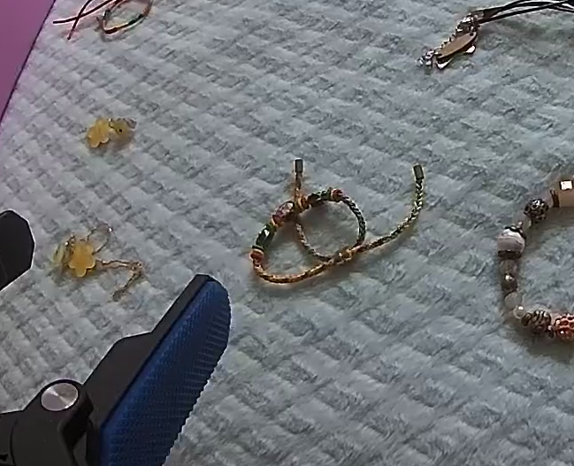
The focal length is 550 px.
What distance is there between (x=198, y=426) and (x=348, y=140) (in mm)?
158

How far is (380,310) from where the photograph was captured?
0.752ft

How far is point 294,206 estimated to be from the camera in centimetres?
25.8

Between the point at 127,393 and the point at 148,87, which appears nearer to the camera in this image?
the point at 127,393

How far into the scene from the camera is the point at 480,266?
8.68 inches

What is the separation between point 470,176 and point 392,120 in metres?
0.05

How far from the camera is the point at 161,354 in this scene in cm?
10.2

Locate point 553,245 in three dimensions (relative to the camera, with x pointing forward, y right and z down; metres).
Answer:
(0.211, 0.111, 0.008)

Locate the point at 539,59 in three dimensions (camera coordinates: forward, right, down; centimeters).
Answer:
(24.7, 12.8, -8.8)

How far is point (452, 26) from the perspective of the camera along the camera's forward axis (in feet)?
0.90

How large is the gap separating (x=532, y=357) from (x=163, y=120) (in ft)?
0.79

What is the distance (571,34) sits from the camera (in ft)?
0.80

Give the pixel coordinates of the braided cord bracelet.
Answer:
(334, 237)

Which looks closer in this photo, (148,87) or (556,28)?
(556,28)

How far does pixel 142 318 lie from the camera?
272mm

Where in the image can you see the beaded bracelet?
(569, 263)

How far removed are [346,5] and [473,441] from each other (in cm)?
24.8

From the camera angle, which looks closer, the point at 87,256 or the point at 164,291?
the point at 164,291

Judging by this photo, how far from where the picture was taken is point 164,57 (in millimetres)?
344
